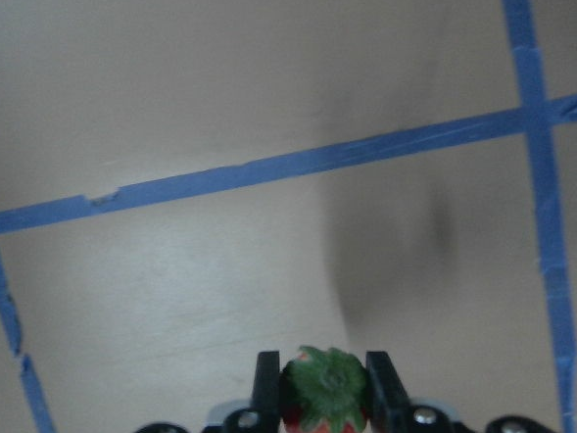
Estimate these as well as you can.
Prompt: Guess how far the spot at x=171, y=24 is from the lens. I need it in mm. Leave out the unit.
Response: 184

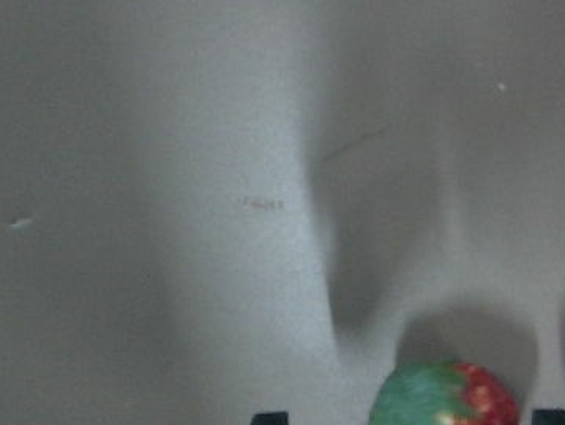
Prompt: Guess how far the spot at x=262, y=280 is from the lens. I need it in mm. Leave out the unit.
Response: 172

